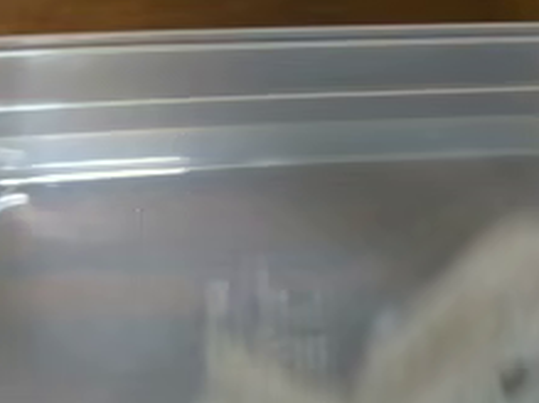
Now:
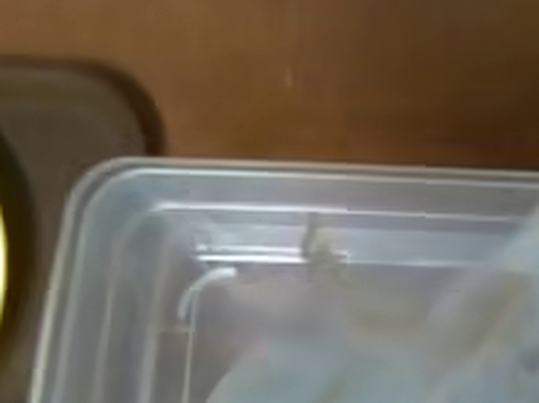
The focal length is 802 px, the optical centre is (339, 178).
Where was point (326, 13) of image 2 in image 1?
out of view
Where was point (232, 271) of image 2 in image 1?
[24, 197]
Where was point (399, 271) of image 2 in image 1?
[238, 176]
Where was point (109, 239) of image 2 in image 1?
out of view
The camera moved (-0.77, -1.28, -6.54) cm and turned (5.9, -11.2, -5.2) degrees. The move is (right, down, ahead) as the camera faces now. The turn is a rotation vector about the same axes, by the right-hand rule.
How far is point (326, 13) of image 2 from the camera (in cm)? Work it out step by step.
Match in image 1: out of view, so can't triangulate
Estimated depth ~ 39.7 cm
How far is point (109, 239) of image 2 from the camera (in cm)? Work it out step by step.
Match in image 1: out of view, so can't triangulate
Estimated depth ~ 27.4 cm
